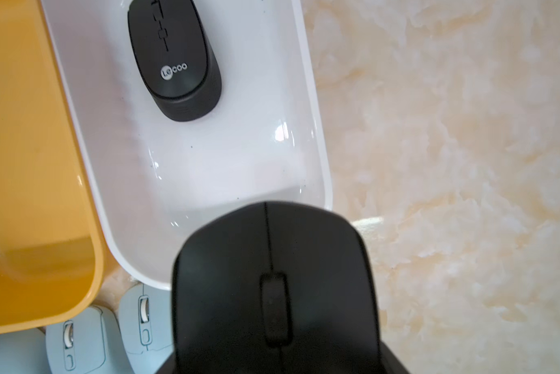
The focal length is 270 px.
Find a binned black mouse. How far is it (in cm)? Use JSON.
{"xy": [173, 51], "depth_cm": 20.4}
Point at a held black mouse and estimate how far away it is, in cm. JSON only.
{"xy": [275, 301], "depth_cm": 7.1}
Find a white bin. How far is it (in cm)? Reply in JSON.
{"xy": [220, 173], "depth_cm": 24.6}
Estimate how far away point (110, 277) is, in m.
0.262
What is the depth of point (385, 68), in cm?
24.0
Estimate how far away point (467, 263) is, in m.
0.267
